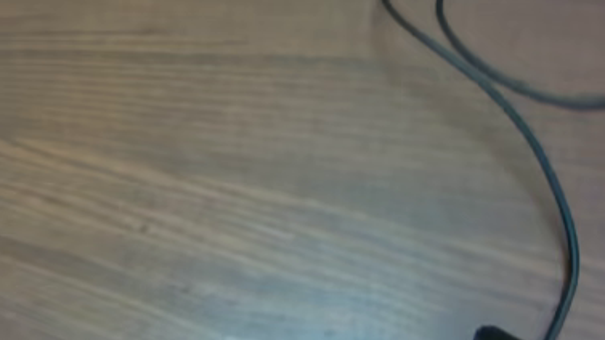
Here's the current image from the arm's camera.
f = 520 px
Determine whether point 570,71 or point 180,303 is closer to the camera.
Point 180,303 is the nearer one.
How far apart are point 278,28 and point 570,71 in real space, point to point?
I get 8 inches.
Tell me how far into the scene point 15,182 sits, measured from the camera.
Approximately 13 inches.
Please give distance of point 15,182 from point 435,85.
The distance is about 12 inches.
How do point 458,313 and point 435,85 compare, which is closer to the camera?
Should be point 458,313.
